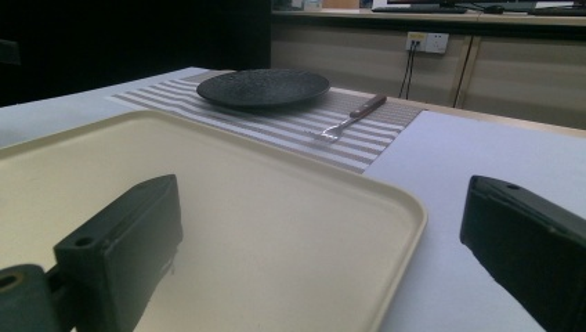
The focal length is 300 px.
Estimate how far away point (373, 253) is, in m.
0.185
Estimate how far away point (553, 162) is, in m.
0.291
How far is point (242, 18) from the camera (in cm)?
125.2
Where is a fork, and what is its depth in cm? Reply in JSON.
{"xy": [331, 134], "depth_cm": 35.4}
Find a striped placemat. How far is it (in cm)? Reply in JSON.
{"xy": [281, 127], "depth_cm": 37.2}
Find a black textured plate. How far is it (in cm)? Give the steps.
Location: (259, 87)
Edge pixels: (196, 88), (328, 88)
Size in the image = 328 - 196 = 132 px
True size ≈ 20.1 cm
Distance = focal length · true size / size in the image = 300 · 20.1 / 132 = 45.7 cm
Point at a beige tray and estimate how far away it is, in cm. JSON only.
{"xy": [304, 231], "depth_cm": 20.6}
